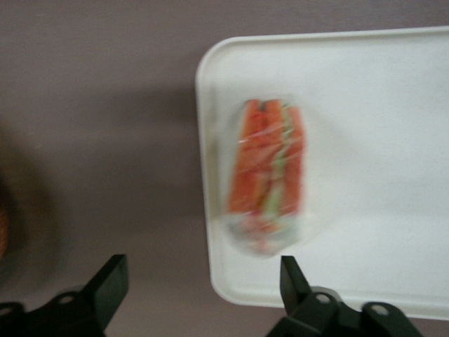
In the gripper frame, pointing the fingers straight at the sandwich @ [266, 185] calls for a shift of 5 centimeters right and 3 centimeters up.
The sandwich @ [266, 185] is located 10 centimeters from the end effector's fingertips.
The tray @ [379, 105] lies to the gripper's right.
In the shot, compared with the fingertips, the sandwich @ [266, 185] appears higher.
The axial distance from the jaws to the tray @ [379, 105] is 7 centimeters.
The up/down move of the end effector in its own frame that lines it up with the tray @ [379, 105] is 10 centimeters up.
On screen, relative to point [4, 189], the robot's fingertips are lower.
